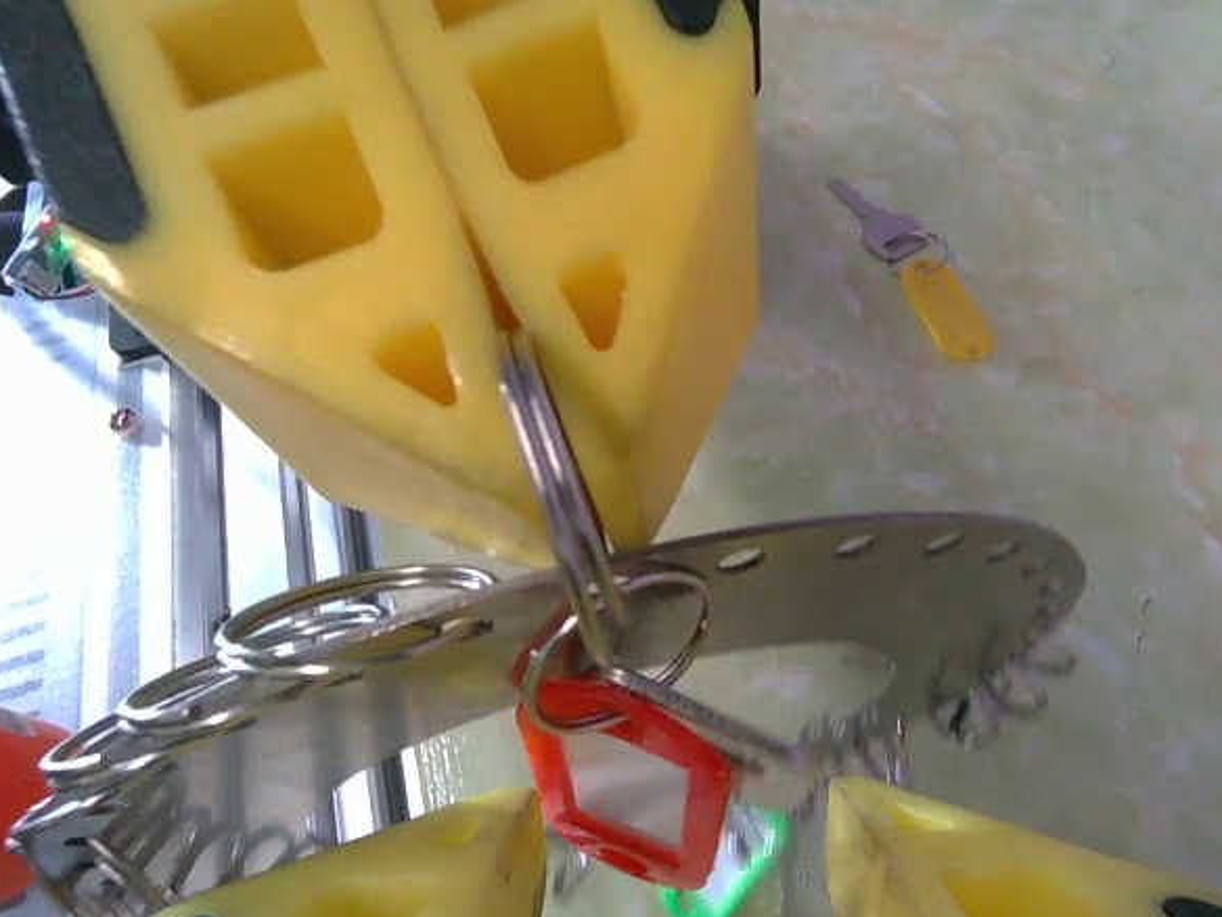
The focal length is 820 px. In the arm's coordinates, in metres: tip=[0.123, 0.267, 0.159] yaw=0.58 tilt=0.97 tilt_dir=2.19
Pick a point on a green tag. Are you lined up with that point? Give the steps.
Green tag: at (731, 890)
Going straight down, the gripper lands at: (717, 914)
Offset right in the picture ≈ 0.003 m
Offset up in the picture ≈ 0.005 m
Picture right, in the arm's axes = (cos(yaw), sin(yaw)) = (cos(0.58), sin(0.58)) = (0.836, 0.548)
Picture up, in the arm's axes = (-sin(yaw), cos(yaw)) = (-0.548, 0.836)
Move = offset right · picture right + offset up · picture up = 0.003 · (0.836, 0.548) + 0.005 · (-0.548, 0.836) = (0.000, 0.006) m
Target = tip + move = (0.123, 0.267) + (0.000, 0.006) = (0.123, 0.273) m
Distance to move = √(0.000² + 0.006²) = 0.006 m
Lined up (within 0.02 m)? 0.006 < 0.02, so yes
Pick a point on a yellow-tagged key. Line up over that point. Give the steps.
Yellow-tagged key: at (930, 289)
Going straight down, the gripper lands at: (717, 914)
Offset right in the picture ≈ 0.090 m
Offset up in the picture ≈ 0.211 m
Picture right, in the arm's axes = (cos(yaw), sin(yaw)) = (cos(0.58), sin(0.58)) = (0.836, 0.548)
Picture up, in the arm's axes = (-sin(yaw), cos(yaw)) = (-0.548, 0.836)
Move = offset right · picture right + offset up · picture up = 0.090 · (0.836, 0.548) + 0.211 · (-0.548, 0.836) = (-0.040, 0.226) m
Target = tip + move = (0.123, 0.267) + (-0.040, 0.226) = (0.083, 0.493) m
Distance to move = √((-0.040)² + 0.226²) = 0.230 m
Already lined up (within 0.02 m)? 0.230 ≥ 0.02, so no
